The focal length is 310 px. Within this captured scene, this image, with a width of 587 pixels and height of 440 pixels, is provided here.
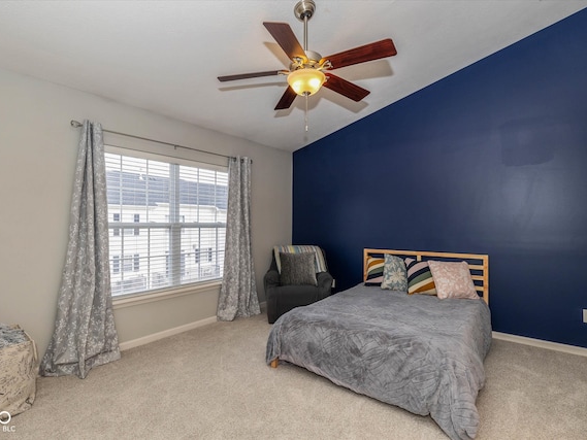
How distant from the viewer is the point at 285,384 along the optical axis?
2470 millimetres

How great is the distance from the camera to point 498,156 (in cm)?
340

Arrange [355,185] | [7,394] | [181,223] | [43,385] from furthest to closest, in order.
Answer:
1. [355,185]
2. [181,223]
3. [43,385]
4. [7,394]

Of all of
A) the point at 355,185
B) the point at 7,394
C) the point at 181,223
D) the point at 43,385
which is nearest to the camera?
the point at 7,394

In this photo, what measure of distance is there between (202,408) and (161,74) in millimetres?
2796

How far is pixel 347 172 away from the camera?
4.64 metres

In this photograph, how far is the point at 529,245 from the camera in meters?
3.22

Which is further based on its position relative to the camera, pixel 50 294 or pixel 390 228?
pixel 390 228

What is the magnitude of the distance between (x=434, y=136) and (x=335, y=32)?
6.46 feet

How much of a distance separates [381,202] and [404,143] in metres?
0.84

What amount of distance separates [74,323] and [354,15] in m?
3.52

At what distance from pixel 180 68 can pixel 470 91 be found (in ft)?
10.5

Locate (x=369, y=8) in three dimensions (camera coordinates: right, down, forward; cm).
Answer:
(60, -165, 240)

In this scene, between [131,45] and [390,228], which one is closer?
[131,45]

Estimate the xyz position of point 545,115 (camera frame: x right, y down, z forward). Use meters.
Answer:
(2.60, -1.08, 3.14)

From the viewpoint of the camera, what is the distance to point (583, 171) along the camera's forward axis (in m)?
2.95

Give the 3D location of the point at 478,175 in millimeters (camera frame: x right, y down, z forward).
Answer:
(2135, -512, 3529)

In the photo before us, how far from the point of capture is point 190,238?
386 cm

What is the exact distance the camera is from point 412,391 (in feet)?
6.62

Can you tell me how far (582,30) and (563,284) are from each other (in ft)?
8.24

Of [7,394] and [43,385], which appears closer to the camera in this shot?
[7,394]

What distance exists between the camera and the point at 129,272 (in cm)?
329

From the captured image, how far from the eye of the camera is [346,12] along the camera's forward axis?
239 cm
